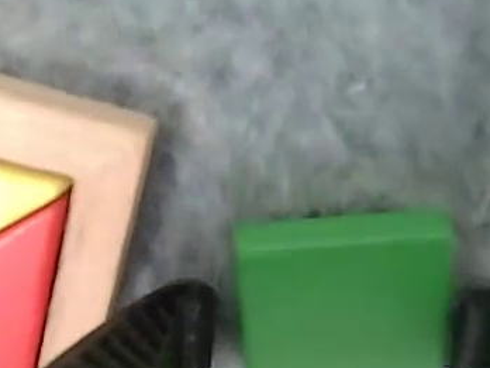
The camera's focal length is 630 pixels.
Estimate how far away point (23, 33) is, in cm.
9.5
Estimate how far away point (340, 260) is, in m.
0.10
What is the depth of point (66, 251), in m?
0.10
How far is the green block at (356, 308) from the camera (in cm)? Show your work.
Real size ≈ 3.5 cm
Edge pixels: (241, 319), (449, 301)
Size in the image = √((449 − 241)² + (319 − 301)²) = 209 px
Depth = focal length × real size ÷ size in the image = 630 × 3.5 ÷ 209 = 10.6 cm
